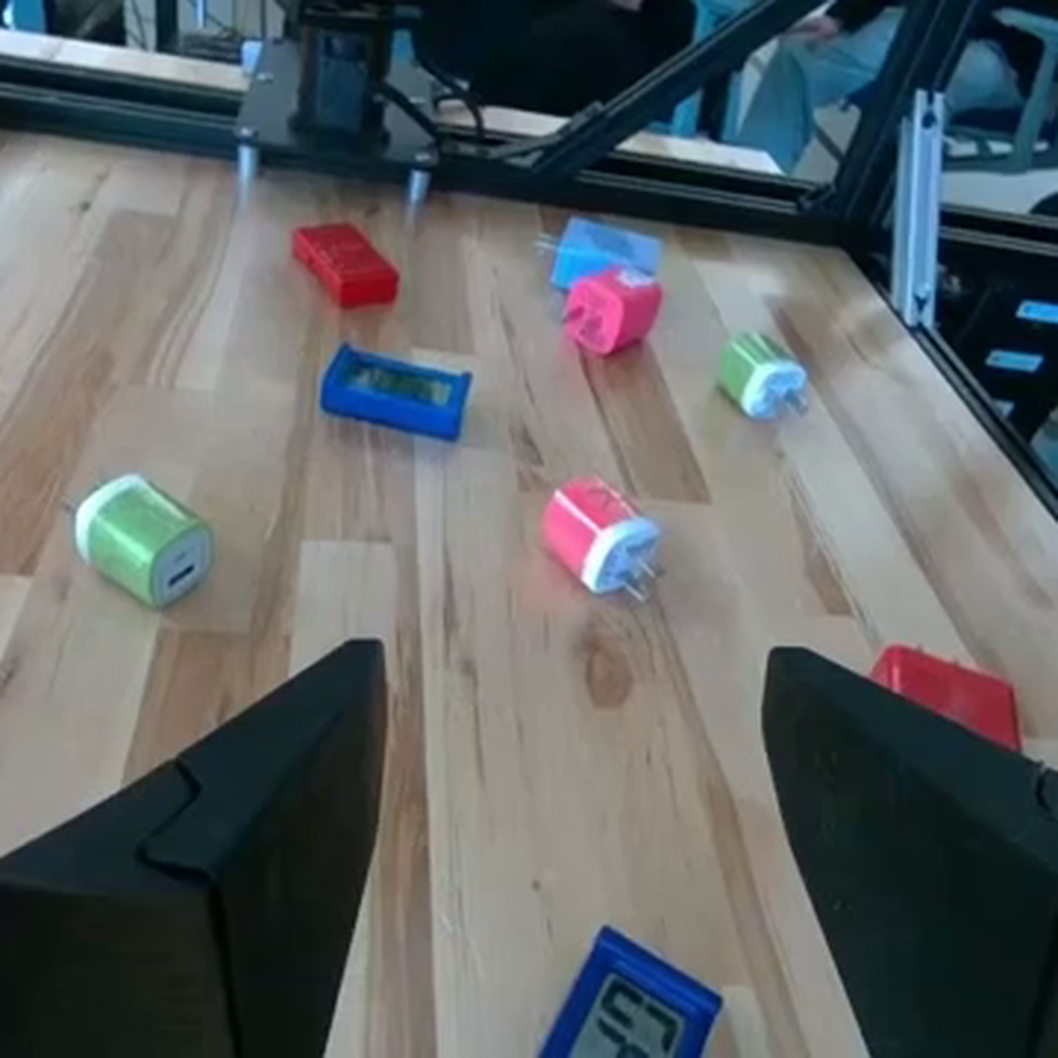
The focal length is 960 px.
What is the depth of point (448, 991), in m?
0.24
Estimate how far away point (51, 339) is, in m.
0.42
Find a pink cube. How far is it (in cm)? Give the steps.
Position in the image: (612, 310)
Edge pixels: (566, 331), (658, 285)
Size in pixels = sqrt((658 - 566)^2 + (331 - 285)^2) = 103 px
Real size: about 5.4 cm
Distance from the camera = focal length * real size / size in pixels = 960 * 5.4 / 103 = 50.3 cm
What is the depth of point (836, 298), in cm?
61.6
